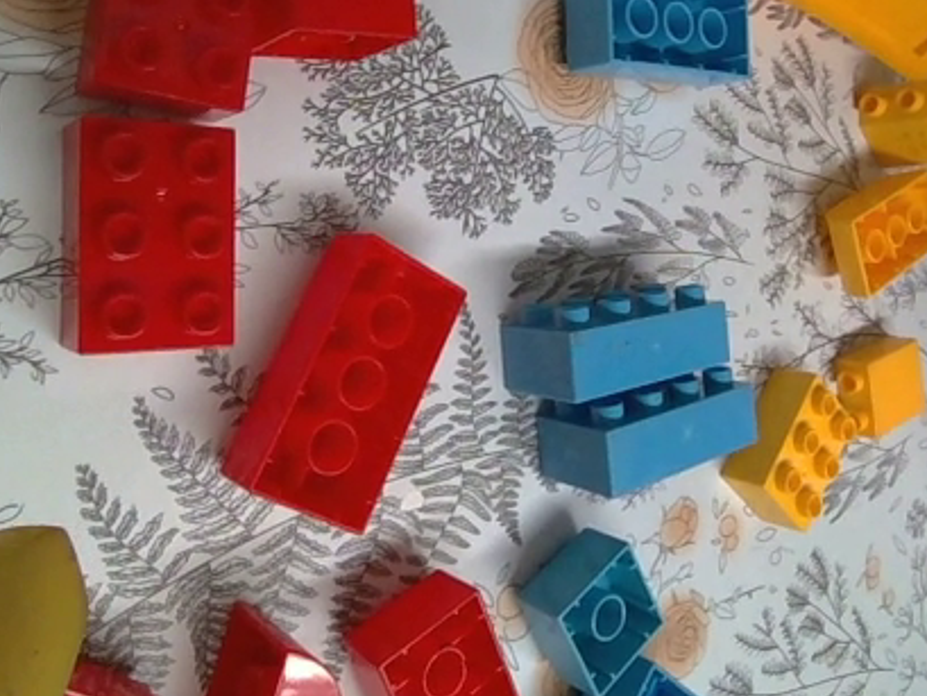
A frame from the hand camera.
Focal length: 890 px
<question>If pixel rows were numbered from the bottom of the photo upward, which of the blue lego seen at (647, 21) or the red lego seen at (341, 393) would sit on a lower-numbered row?</question>
<answer>the red lego</answer>
<question>Would packing the blue lego seen at (647, 21) away shrink the tally of items right of the gripper in the camera's view?</question>
<answer>yes</answer>
<question>Taking image rows numbered from the top, is the row of the red lego seen at (341, 393) minus the row of the blue lego seen at (647, 21) positive or negative?</question>
<answer>positive</answer>
<question>If a person looks straight into the lens, is the blue lego seen at (647, 21) on their left side relative to the red lego seen at (341, 393)?</question>
<answer>yes</answer>
<question>If a cloth were dragged sideways across the view toward the right, which would be the final one it met, the red lego seen at (341, 393) or the small teal brick seen at (592, 615)?</question>
<answer>the small teal brick</answer>
